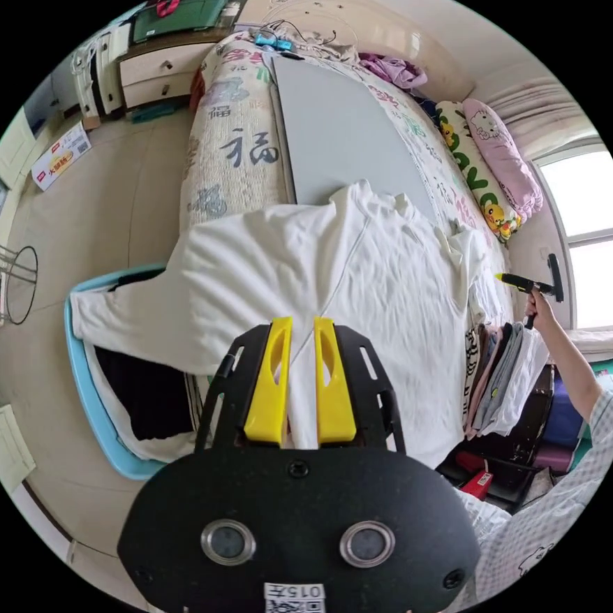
From the viewpoint of this photo, the point at (312,412) is 26 cm away.
The distance between the lens and the point at (382,147) is 45 cm.
From the look of it, the point at (355,394) is 7 cm from the camera.
